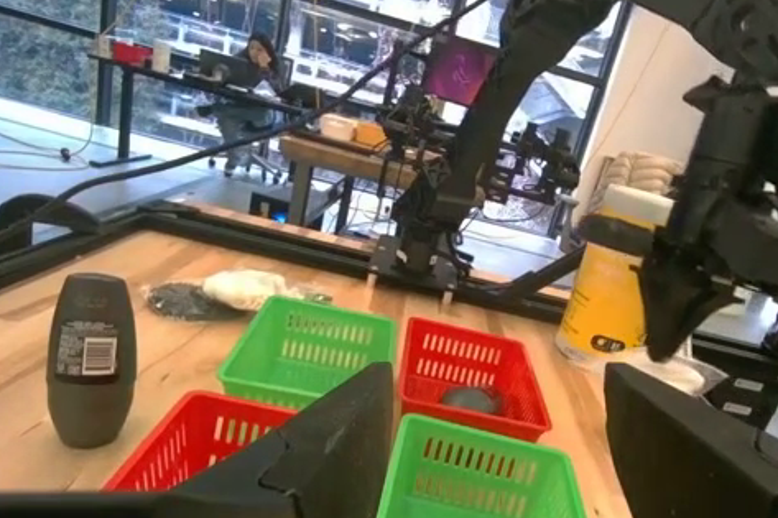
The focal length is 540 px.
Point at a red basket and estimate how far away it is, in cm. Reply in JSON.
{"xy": [213, 425], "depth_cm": 31.3}
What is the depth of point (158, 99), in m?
3.62
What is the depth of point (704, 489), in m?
0.07
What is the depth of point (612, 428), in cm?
10.1
